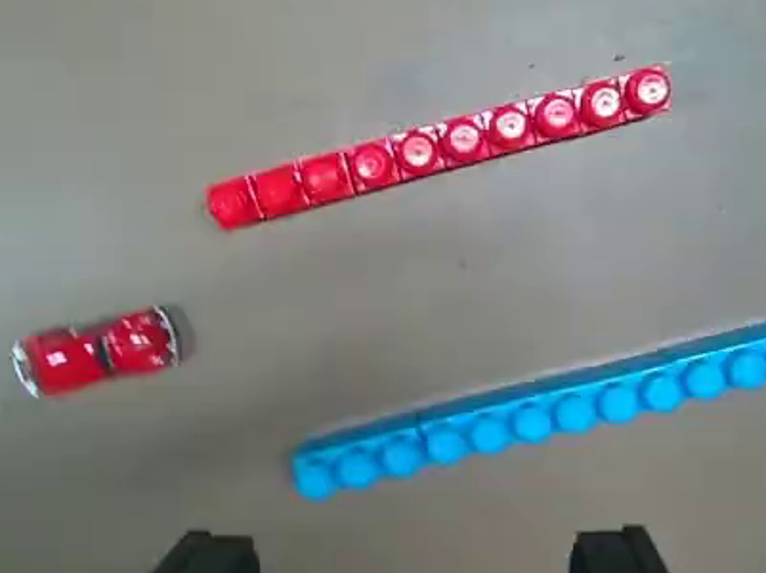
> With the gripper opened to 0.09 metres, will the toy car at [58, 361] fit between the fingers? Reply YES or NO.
YES
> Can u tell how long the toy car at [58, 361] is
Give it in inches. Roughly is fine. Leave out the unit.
5
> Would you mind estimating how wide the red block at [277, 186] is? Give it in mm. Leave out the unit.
30
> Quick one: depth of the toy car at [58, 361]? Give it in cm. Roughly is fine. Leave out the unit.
50
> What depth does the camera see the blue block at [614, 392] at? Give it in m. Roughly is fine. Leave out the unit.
0.52
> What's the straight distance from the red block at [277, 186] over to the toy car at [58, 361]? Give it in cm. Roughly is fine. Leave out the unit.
20
